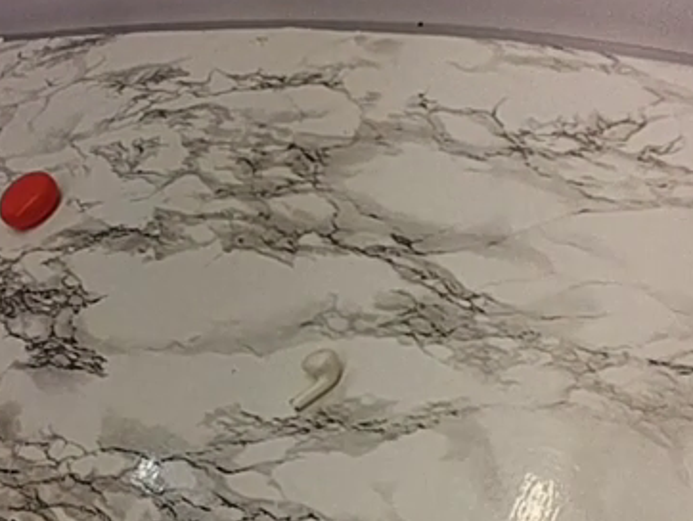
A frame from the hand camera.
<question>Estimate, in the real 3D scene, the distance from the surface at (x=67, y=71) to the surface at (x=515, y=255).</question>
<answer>18.7 inches.</answer>
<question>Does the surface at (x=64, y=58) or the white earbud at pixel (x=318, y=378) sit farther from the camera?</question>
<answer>The surface at (x=64, y=58).</answer>
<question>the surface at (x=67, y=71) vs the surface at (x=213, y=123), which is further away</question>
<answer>The surface at (x=67, y=71).</answer>
